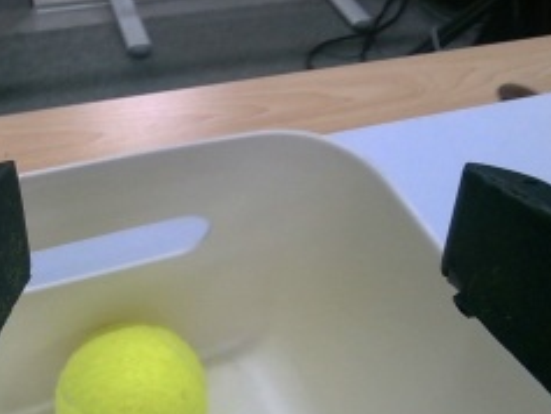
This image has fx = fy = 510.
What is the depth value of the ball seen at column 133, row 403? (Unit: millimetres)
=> Approx. 195 mm
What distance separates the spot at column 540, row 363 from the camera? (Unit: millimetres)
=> Approx. 81 mm
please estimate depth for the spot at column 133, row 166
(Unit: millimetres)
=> Approx. 162 mm
